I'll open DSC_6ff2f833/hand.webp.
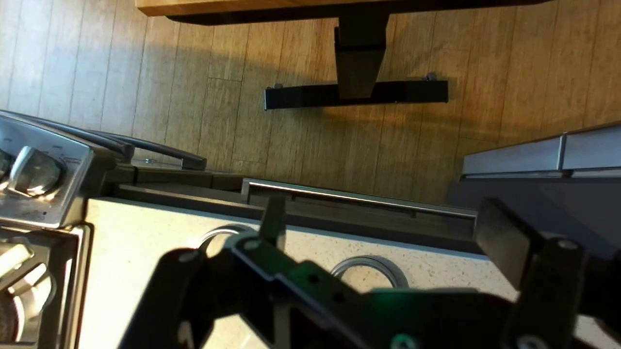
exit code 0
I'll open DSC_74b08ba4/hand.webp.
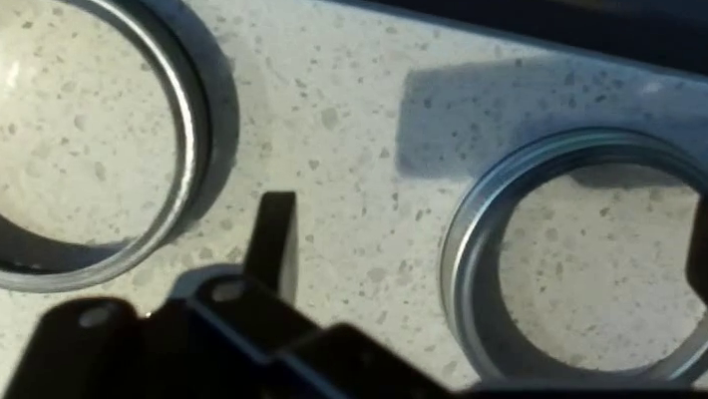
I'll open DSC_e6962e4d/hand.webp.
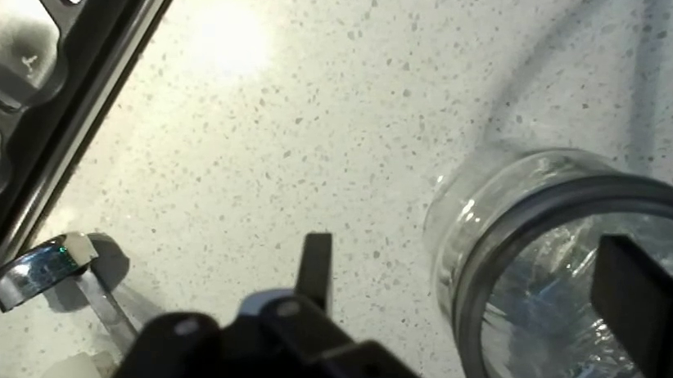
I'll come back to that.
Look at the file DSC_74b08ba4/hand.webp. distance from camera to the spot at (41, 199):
8.2 inches
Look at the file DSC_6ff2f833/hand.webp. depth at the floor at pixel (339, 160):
51.8 inches
